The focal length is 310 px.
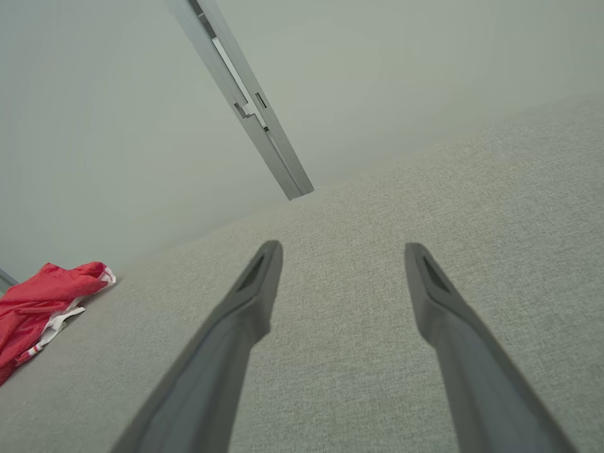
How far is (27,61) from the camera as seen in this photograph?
68.9 centimetres

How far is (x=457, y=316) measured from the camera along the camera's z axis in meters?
0.074

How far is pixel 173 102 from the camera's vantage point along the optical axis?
0.715m

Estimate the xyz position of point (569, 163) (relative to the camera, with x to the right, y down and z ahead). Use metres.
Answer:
(0.249, -0.059, 0.262)

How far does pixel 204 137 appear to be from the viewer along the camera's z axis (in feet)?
2.475

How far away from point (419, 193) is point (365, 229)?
2.93 inches

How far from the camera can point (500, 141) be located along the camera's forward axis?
0.348 meters

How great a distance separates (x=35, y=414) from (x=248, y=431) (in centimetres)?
30.2

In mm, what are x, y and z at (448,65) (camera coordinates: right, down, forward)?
(306, -336, 613)

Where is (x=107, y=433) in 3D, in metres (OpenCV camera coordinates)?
(-0.170, 0.181, 0.280)

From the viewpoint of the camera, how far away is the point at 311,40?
620 mm

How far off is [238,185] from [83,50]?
421 mm

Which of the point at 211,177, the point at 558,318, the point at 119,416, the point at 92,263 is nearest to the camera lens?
the point at 558,318

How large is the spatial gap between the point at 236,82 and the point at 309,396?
65.6 cm

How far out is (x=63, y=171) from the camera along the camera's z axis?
83.8 centimetres

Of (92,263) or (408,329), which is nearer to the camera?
(408,329)

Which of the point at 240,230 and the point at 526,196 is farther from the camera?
the point at 240,230

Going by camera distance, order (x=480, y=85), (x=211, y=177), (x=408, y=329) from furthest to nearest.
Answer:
(x=211, y=177), (x=480, y=85), (x=408, y=329)

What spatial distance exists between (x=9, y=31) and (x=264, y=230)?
28.40 inches

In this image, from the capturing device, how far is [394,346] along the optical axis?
0.680ft

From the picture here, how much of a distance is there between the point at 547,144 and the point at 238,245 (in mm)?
386

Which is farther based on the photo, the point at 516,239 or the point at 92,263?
the point at 92,263

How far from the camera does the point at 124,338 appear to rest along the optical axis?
0.382m
